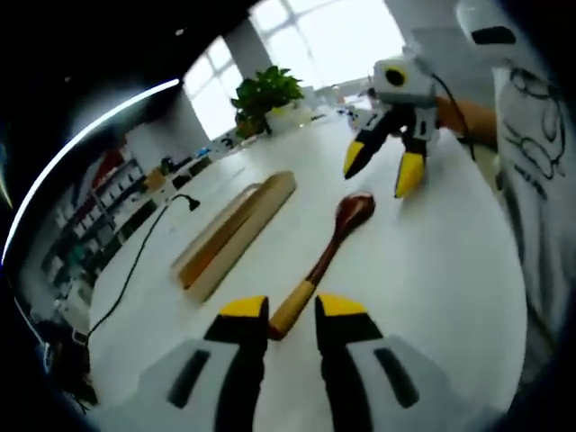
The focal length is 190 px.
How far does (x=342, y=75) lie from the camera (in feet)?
5.924

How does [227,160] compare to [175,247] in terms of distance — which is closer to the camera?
[175,247]

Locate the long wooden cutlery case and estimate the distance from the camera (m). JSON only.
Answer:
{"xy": [238, 232], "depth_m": 0.218}

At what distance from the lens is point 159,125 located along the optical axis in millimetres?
3680

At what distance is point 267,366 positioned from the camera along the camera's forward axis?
101 millimetres

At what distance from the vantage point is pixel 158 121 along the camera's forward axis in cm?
362.7

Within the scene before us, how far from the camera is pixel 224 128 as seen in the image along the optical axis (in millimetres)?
3319

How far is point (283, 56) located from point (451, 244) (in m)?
2.845

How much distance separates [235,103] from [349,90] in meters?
1.728

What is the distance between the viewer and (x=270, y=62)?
2009mm

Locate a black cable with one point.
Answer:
(141, 247)

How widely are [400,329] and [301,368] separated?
0.069 meters

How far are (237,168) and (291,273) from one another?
1.747 ft

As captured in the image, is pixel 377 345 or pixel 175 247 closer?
pixel 377 345

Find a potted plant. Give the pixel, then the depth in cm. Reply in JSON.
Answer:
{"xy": [265, 95], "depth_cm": 79.8}

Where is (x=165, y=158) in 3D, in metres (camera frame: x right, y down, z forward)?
(-2.471, -1.073, 2.934)

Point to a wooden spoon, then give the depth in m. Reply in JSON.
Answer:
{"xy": [335, 236], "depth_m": 0.171}

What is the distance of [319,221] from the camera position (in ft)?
0.694

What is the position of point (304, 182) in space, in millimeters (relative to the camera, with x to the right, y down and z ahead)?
(20, -53, 310)

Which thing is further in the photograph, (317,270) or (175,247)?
(175,247)

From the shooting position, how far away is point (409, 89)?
0.483ft

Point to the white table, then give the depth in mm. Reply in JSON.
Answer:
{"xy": [432, 270], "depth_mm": 106}
